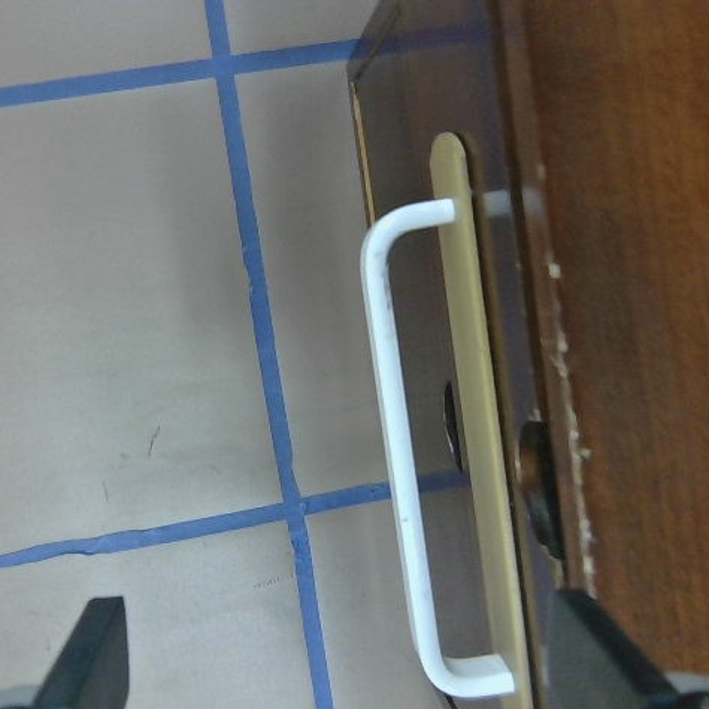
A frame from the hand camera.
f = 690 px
Is the white handle near <482, 675> positioned to the left or right of the gripper in this frame?
Right
On the wrist camera, does the arm need to shift up or down to be pointed dead at the white handle near <482, 675>?
Down
Measured only along the gripper's pointing direction, how far away from the fingertips is the white handle near <482, 675>? No need to be exact. Say it as you would aloud.
Three inches
